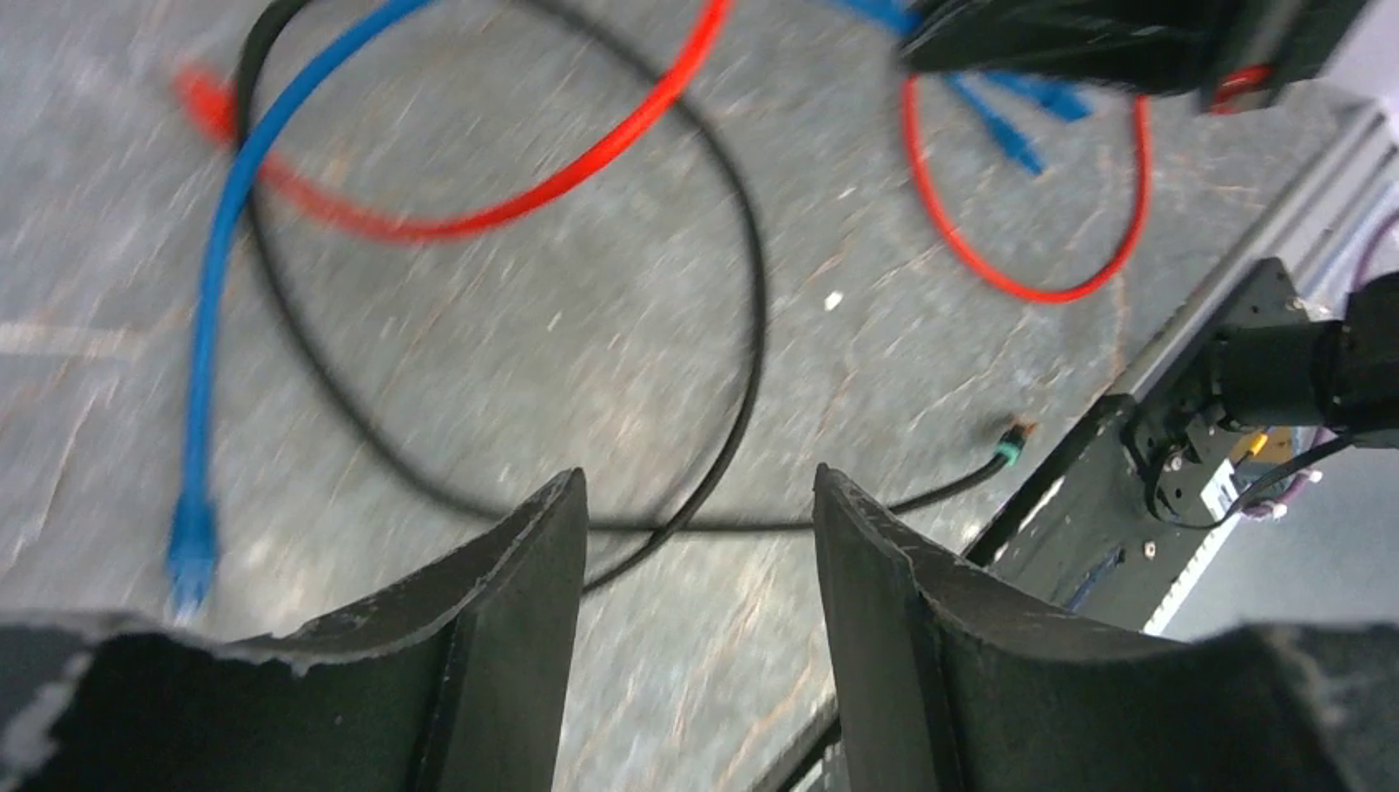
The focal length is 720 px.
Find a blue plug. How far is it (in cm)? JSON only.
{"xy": [192, 553], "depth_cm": 23.7}
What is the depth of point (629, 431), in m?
0.305
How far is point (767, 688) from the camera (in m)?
0.328
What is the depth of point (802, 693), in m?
0.335
